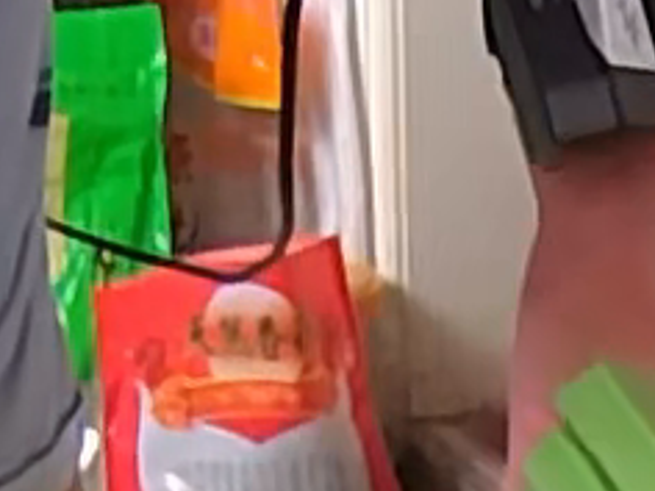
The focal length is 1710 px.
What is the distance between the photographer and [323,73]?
1.407 m

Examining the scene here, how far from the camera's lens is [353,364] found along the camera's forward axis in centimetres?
123.3

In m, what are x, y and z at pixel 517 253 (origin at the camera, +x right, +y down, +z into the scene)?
(0.156, 0.007, 1.400)

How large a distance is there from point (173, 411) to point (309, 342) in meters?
0.111

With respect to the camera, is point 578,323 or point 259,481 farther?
point 259,481

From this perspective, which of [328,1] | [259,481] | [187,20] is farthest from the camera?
[187,20]

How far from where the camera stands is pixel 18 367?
74.7 centimetres

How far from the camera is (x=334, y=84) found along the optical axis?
1.388 metres

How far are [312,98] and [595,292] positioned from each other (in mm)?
1050

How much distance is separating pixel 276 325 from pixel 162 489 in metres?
0.154

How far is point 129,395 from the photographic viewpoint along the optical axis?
1211 mm

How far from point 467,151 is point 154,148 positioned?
0.831ft

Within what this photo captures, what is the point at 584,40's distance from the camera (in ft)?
1.224

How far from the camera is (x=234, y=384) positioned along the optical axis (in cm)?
119.2

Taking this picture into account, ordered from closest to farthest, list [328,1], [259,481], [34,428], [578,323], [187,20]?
[578,323], [34,428], [259,481], [328,1], [187,20]

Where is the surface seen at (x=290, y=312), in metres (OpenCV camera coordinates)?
(-0.025, 0.045, 1.158)

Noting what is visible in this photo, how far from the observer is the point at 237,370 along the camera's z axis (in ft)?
3.841

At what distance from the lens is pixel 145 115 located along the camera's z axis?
1345 millimetres

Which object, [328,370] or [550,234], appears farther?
[328,370]

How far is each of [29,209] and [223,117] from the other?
81.3 centimetres

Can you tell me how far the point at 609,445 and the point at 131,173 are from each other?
101.9cm

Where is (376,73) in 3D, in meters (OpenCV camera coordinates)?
(0.039, -0.139, 1.381)

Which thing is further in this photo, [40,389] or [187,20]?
[187,20]
